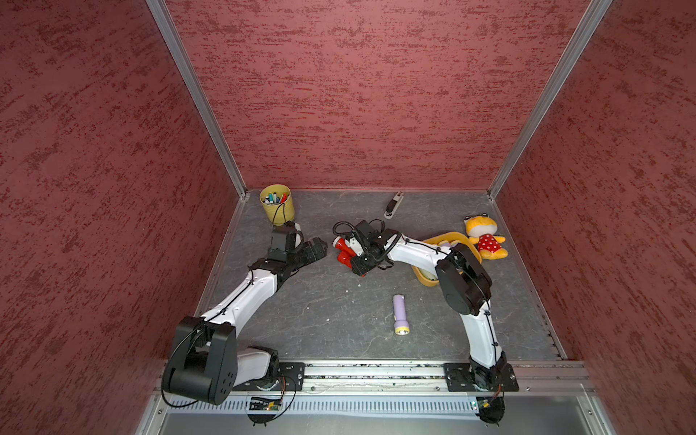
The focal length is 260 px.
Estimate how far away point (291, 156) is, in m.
1.112
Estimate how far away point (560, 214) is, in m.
0.868
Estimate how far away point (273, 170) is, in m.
1.175
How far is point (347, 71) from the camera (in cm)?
84.4
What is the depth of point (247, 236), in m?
1.070
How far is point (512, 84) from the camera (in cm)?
88.7
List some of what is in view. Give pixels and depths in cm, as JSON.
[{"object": "purple flashlight front", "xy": [401, 326], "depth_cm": 81.8}, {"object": "black beige stapler", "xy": [393, 205], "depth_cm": 111.7}, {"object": "aluminium front rail", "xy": [321, 376], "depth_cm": 76.6}]
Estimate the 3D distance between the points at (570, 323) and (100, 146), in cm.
135.4
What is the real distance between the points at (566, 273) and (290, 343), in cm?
90.5
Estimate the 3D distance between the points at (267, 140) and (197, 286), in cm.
60.5
